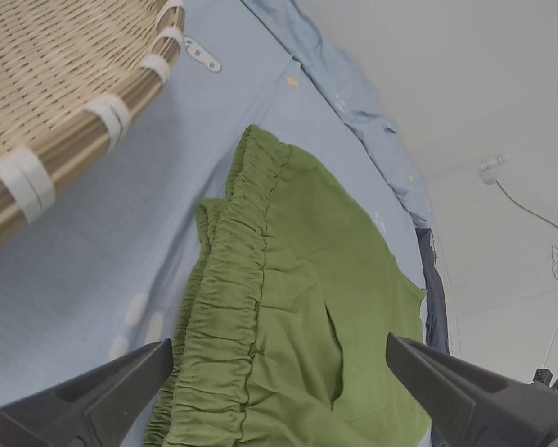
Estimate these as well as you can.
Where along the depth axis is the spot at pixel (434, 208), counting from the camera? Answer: About 116.2 cm
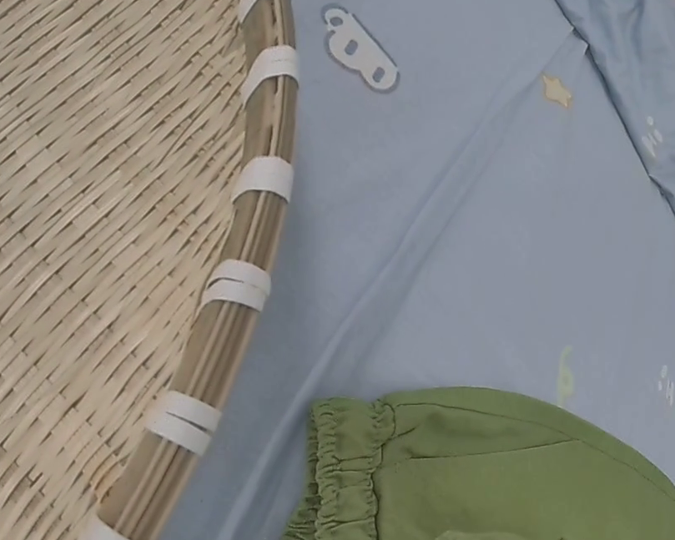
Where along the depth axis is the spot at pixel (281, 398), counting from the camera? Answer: About 16.2 cm
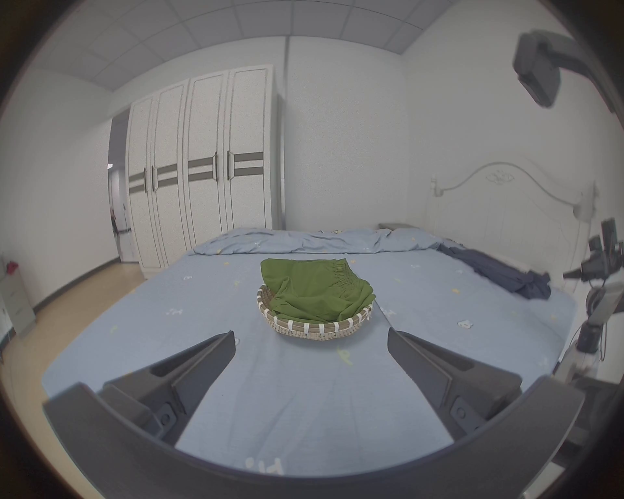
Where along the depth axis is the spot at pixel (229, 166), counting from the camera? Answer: About 122.0 cm
